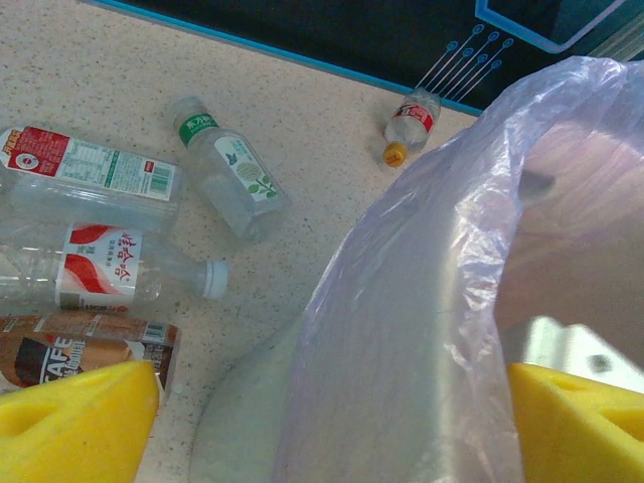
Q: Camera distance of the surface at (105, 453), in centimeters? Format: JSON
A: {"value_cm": 7.4}
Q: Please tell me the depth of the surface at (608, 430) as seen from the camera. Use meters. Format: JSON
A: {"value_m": 0.061}
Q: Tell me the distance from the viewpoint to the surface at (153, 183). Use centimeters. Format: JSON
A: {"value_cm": 31.4}
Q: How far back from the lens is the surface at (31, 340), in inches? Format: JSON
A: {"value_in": 9.7}
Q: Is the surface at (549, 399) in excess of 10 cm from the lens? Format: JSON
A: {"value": false}
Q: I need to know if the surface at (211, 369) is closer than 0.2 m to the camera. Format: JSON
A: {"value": false}
